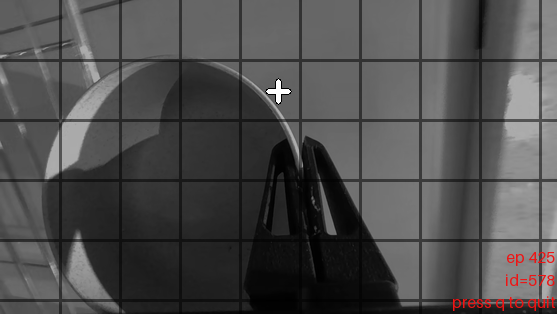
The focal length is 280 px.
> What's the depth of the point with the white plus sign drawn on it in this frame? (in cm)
20.8cm
